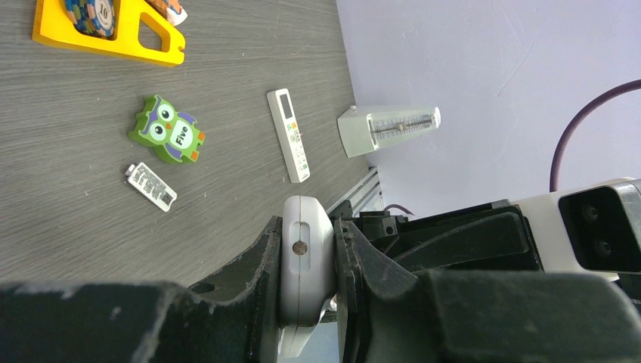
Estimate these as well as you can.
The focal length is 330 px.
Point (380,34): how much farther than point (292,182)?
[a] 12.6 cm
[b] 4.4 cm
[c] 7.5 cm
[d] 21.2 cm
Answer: d
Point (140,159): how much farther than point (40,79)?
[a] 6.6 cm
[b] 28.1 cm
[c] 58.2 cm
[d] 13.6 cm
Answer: a
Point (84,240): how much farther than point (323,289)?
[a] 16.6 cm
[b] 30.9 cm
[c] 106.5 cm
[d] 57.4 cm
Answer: a
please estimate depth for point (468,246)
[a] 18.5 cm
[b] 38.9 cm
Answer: a
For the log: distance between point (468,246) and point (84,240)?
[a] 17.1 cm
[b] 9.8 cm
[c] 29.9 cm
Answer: c
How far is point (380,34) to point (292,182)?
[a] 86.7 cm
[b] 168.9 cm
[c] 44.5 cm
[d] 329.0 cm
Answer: c
